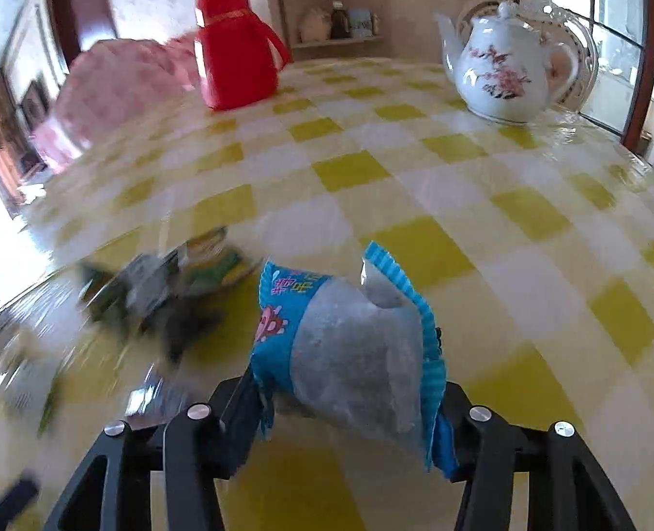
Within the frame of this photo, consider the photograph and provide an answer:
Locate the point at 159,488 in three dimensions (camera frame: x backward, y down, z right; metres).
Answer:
(-0.096, 0.105, -0.083)

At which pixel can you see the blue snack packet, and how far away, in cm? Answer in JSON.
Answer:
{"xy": [352, 347], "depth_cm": 8.7}

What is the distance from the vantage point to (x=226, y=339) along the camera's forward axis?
15.2 centimetres

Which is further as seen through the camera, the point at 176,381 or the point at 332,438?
the point at 176,381

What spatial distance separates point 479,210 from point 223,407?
203 millimetres

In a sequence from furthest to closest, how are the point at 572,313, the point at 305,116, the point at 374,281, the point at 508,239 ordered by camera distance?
the point at 305,116 > the point at 508,239 > the point at 572,313 > the point at 374,281

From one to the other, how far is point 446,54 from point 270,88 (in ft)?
0.959

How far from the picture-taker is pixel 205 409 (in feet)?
0.236

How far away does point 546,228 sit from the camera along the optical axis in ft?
0.581

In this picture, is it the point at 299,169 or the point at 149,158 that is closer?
the point at 299,169

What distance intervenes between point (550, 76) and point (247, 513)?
0.492 m

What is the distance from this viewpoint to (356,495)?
0.306 ft

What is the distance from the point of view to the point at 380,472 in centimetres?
9.9

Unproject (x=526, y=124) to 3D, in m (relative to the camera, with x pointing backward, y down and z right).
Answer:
(-0.307, -0.199, 0.269)

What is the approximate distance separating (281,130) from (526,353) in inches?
13.05

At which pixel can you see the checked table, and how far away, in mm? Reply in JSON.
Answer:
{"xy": [522, 211], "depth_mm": 191}

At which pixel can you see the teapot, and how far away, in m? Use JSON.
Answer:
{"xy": [507, 76], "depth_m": 0.245}

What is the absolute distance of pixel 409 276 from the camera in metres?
0.164

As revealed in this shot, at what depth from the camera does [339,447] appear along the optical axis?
0.109 m

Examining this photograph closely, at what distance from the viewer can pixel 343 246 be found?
187 mm
